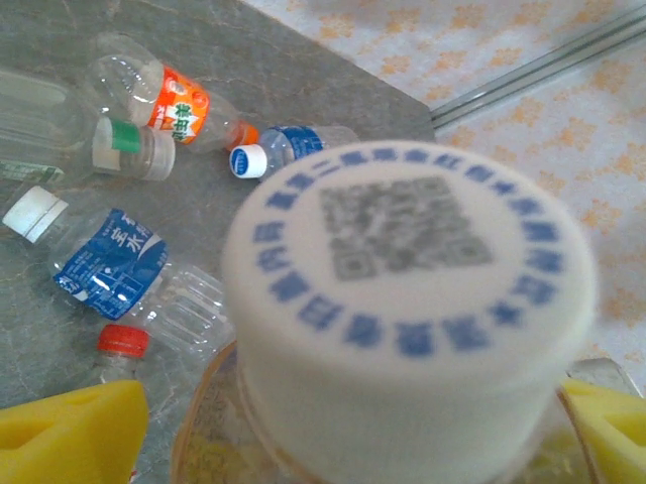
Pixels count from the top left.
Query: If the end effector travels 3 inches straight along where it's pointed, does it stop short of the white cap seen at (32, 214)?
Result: Yes
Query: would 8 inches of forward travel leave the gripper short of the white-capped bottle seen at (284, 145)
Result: Yes
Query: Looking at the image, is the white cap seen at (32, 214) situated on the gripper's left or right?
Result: Left
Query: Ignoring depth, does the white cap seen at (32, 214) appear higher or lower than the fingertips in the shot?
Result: Higher
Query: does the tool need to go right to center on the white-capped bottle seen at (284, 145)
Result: No
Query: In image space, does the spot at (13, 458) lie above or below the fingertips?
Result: Below
